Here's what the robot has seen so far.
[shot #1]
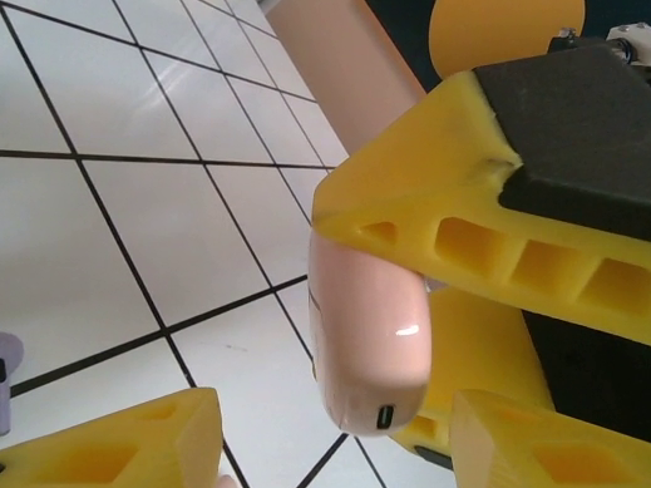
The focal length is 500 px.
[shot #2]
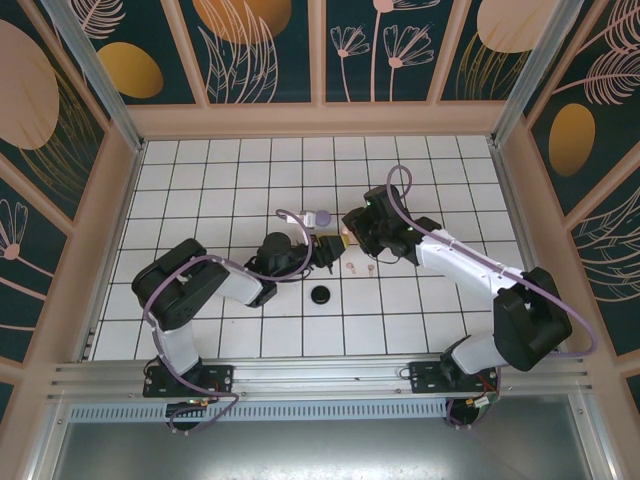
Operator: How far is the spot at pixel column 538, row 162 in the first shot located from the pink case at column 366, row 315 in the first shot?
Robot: 0.038 m
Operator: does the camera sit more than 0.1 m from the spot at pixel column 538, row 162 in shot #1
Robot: no
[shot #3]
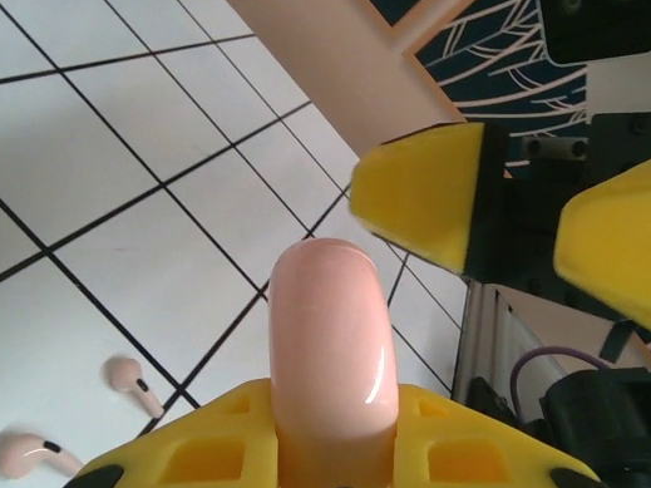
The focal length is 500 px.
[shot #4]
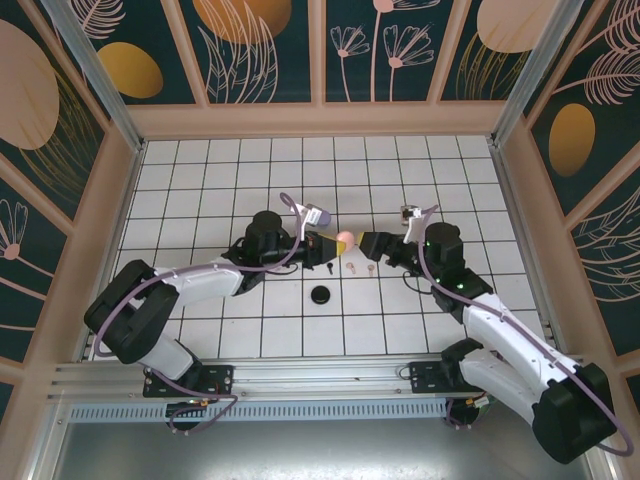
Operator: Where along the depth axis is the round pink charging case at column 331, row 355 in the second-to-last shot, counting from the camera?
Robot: 0.073 m
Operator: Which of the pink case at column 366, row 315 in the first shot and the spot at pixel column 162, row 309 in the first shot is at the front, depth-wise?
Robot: the pink case at column 366, row 315 in the first shot
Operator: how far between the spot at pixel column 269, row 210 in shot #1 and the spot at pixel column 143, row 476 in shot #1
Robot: 0.320 m
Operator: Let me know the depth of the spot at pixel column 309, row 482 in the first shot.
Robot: 0.261 m
